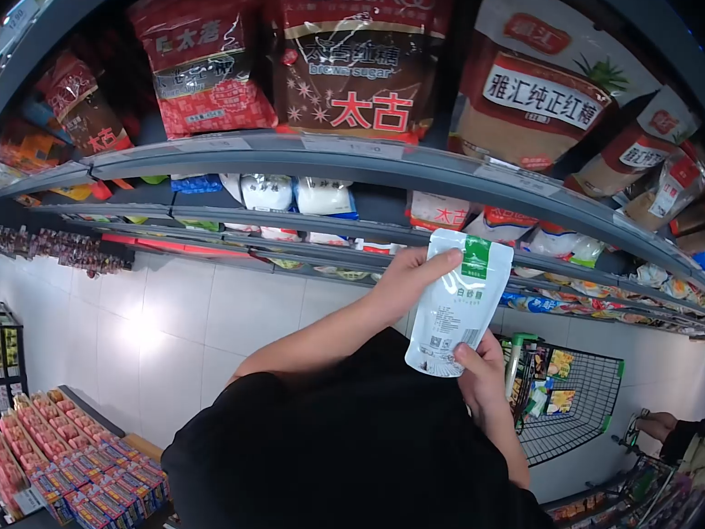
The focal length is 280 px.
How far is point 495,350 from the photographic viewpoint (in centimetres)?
34.6

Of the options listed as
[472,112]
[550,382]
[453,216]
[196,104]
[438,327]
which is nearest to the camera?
[472,112]

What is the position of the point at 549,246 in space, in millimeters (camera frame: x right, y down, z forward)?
(412, -43, 479)

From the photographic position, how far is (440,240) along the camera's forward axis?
31.8 cm

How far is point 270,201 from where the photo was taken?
0.519 metres

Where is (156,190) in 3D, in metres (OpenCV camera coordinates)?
(-0.509, -0.203, 0.581)

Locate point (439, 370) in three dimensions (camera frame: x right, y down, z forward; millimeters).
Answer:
(115, 136, 335)

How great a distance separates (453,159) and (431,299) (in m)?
0.163

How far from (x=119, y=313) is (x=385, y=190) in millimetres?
2166

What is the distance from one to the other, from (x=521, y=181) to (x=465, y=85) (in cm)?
13.0

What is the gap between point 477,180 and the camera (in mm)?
273

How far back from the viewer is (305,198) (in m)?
0.520

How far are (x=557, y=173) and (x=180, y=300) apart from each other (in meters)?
1.988

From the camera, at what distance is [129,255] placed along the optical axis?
1.611m

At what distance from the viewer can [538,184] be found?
0.801 feet

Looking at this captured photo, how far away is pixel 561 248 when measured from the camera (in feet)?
1.542

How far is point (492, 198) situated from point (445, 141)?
0.312 ft

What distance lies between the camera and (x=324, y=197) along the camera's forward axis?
0.514 metres

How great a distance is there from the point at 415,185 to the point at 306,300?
1376 millimetres

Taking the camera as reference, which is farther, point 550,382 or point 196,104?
point 550,382

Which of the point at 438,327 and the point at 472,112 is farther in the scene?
the point at 438,327

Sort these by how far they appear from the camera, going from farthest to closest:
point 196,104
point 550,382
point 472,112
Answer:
point 550,382
point 196,104
point 472,112

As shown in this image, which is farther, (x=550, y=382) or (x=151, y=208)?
(x=550, y=382)
